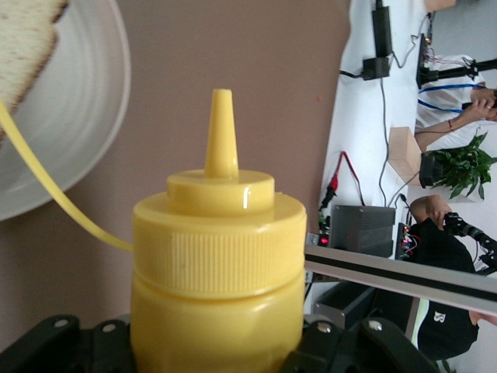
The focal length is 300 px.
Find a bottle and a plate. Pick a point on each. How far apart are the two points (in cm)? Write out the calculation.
Bottle: at (218, 287), depth ≈ 7.8 cm
Plate: at (70, 116), depth ≈ 19.7 cm
Gap across the image ≈ 13.3 cm
Depth gap = 19.7 - 7.8 = 11.9 cm
Total distance = √(gap across the image² + depth gap²) = √(13.3² + 11.9²) = 17.8 cm
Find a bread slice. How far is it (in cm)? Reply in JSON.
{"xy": [28, 33], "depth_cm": 17.1}
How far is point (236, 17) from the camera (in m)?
0.329
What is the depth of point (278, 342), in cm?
8.9
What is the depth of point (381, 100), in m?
0.776
